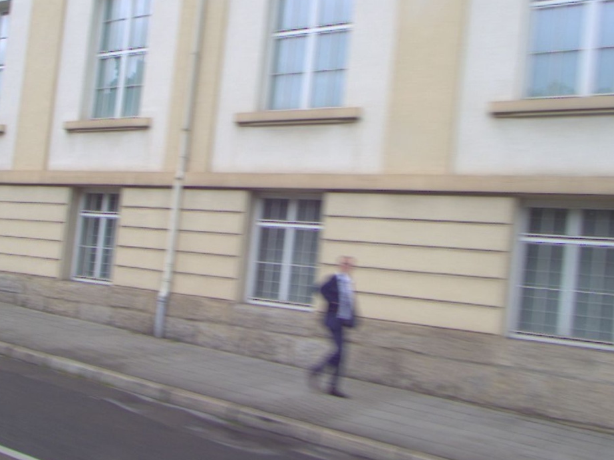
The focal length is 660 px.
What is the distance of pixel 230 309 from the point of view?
37.8ft

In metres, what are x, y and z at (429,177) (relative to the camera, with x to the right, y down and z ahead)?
(1.83, -0.76, 10.27)

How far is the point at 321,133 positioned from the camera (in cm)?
1139

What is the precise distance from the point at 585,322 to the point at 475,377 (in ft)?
5.48

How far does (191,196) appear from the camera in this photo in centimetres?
1230

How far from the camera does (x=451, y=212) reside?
1014 cm

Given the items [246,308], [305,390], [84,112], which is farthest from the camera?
[84,112]

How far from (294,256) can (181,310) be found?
2.33 meters

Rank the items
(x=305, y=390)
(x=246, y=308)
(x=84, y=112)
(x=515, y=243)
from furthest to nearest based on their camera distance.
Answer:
(x=84, y=112)
(x=246, y=308)
(x=515, y=243)
(x=305, y=390)

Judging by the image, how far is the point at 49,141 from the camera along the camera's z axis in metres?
14.4

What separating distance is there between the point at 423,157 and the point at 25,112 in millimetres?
9471

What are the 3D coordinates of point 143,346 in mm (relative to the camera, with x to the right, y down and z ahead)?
(-2745, 1884, 10704)

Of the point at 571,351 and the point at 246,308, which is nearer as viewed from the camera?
the point at 571,351

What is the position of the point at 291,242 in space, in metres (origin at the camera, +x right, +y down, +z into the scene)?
(-0.29, 0.23, 11.65)

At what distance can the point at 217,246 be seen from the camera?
1193cm

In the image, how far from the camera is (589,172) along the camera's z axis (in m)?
9.53

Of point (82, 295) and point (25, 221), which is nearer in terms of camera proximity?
point (82, 295)

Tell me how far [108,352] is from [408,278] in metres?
4.72

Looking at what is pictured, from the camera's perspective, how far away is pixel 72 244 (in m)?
13.9

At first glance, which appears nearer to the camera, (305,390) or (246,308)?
(305,390)

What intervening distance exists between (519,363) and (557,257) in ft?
5.51

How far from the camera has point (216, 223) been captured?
12.0 m

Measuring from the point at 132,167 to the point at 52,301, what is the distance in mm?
3305
